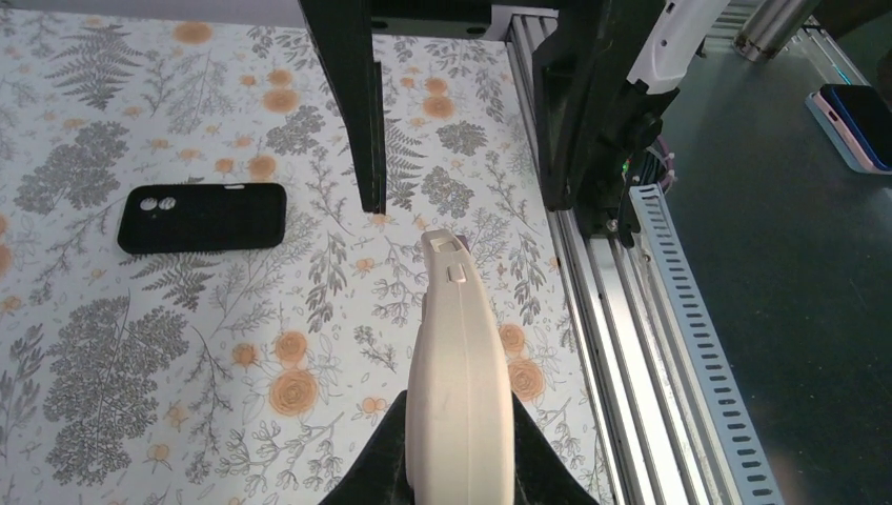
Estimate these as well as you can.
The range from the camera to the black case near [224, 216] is 18.0 inches.
